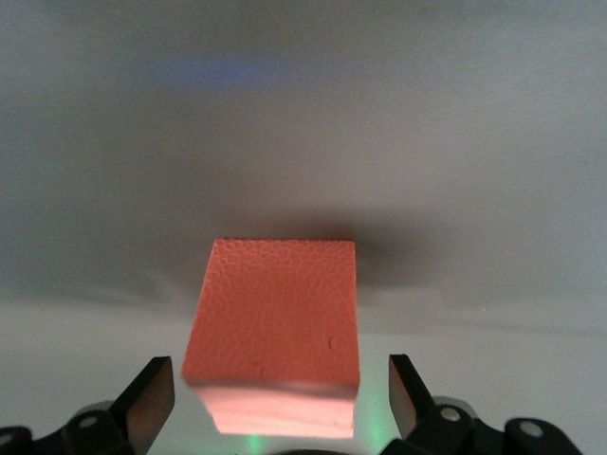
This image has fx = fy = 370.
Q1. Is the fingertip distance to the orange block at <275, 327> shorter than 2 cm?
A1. No.

